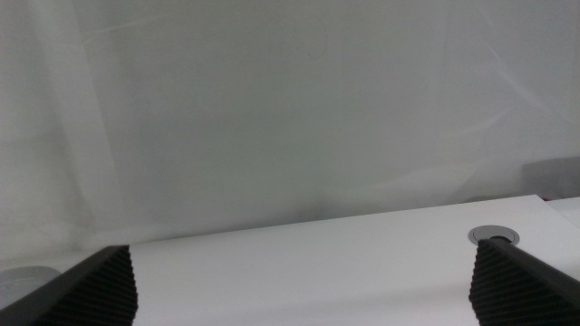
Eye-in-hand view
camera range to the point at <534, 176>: 64.6 centimetres
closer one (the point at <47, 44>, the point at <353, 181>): the point at <47, 44>
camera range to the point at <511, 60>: 57.7 centimetres
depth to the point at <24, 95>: 53.2 centimetres
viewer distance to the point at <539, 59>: 58.1 centimetres
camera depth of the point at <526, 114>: 60.8 centimetres
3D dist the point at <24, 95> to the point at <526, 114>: 69.7 centimetres
